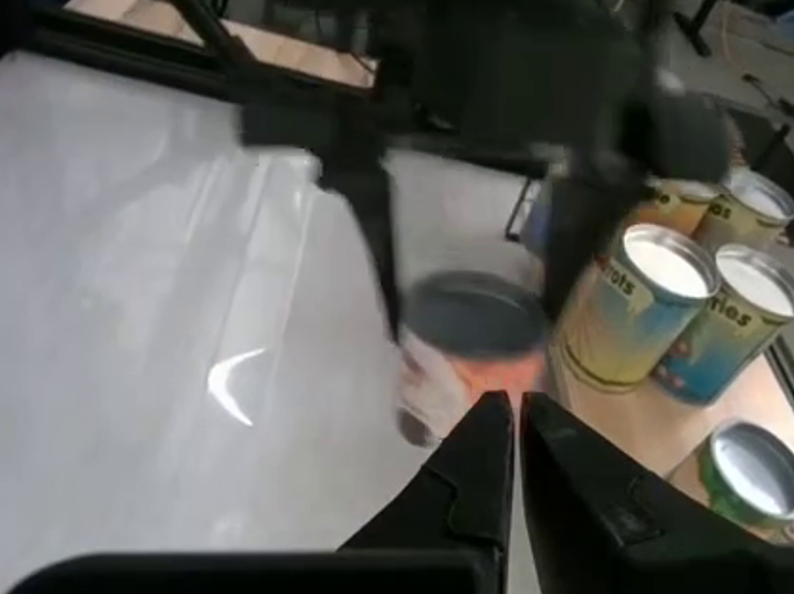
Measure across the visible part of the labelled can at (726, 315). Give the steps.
Real size ≈ 11.5 cm
Endpoints: (659, 383), (779, 263)
Apparent size = √((779 - 659)² + (383 - 263)²) = 170 px
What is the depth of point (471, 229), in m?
0.602
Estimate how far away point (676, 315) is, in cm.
38.2
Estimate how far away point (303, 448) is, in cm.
38.5
